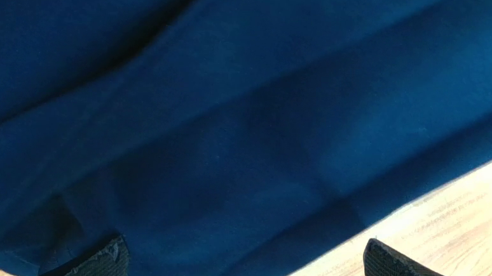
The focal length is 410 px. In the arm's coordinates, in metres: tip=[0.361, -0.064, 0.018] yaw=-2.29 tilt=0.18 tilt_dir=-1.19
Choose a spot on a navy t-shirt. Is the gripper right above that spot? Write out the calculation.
Navy t-shirt: pixel (215, 108)
Going straight down, the gripper lands at: (242, 239)
Gap right in the image ≈ -0.008 m
Gap up in the image ≈ 0.054 m
Image right, in the arm's axes = (cos(yaw), sin(yaw)) = (cos(-2.29), sin(-2.29)) = (-0.659, -0.752)
Image up, in the arm's axes = (-sin(yaw), cos(yaw)) = (0.752, -0.659)
Move = gap right × image right + gap up × image up = -0.008 × (-0.659, -0.752) + 0.054 × (0.752, -0.659) = (0.046, -0.030) m
New position = tip + move = (0.361, -0.064) + (0.046, -0.030) = (0.407, -0.094) m
Length of the move = √(0.046² + (-0.030)²) = 0.055 m
Lined up (within 0.02 m)? 0.055 ≥ 0.02, so no
